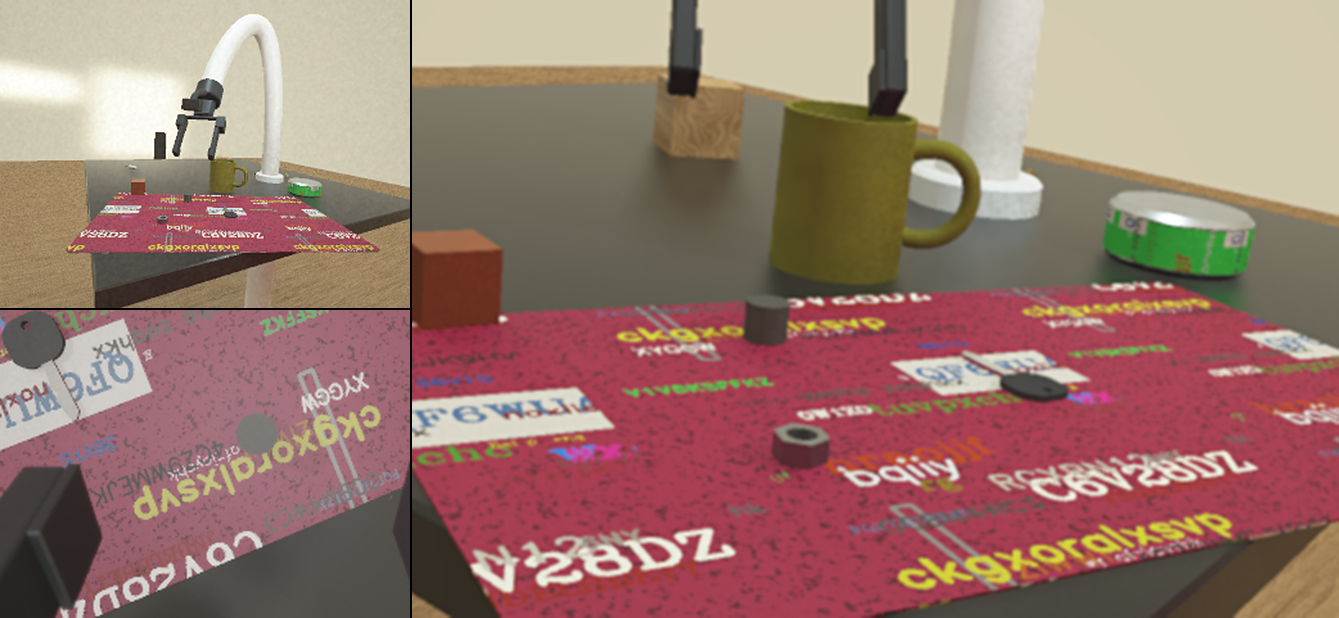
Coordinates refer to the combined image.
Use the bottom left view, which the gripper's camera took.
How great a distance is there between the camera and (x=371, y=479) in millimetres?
185

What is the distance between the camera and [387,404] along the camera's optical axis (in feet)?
0.593

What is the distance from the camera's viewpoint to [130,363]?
0.197 m

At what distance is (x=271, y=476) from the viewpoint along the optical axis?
0.191 meters

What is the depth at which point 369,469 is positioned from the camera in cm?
18.4

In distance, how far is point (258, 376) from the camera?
0.619 feet

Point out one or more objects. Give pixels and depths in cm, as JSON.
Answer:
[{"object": "cap", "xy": [256, 433], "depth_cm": 17.5}, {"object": "key", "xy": [40, 351], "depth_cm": 19.9}]

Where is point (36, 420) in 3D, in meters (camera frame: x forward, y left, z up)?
(0.205, 0.074, 0.021)

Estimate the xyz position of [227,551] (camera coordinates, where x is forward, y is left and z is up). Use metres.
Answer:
(0.197, -0.012, -0.040)

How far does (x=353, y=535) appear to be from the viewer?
18.9 cm

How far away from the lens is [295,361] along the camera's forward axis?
18.6 cm
